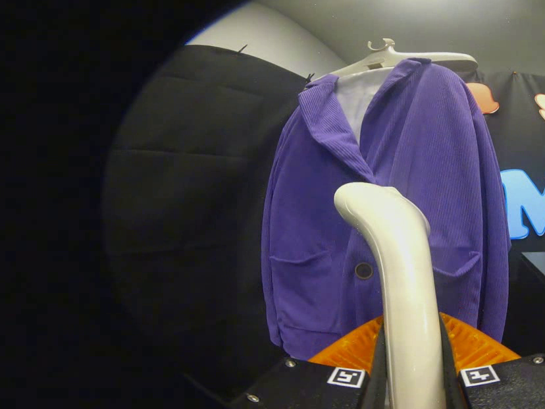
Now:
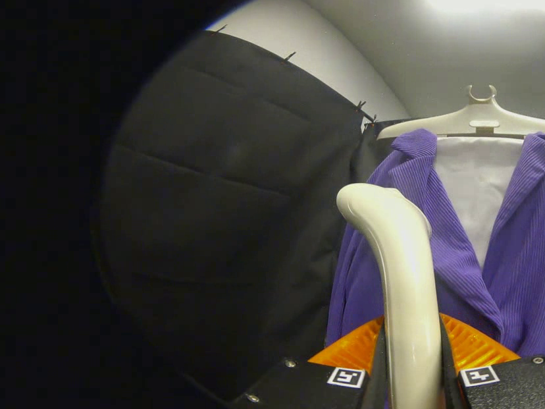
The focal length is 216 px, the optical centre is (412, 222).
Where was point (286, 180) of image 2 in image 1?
[245, 147]
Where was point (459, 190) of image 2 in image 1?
[348, 105]
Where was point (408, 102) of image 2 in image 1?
hidden
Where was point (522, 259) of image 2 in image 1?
[386, 133]
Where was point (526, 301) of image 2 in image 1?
[391, 161]
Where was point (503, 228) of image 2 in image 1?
[372, 117]
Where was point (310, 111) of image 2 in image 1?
[262, 88]
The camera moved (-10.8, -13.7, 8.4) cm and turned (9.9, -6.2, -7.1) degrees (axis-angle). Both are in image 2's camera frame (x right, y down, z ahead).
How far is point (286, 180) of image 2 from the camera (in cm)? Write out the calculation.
Match in image 1: (245, 147)
Lens distortion: too large to triangulate
Depth by eye ≈ 67.4 cm
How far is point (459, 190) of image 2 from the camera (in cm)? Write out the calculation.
Match in image 1: (348, 105)
Lens distortion: too large to triangulate
Depth by eye ≈ 26.9 cm
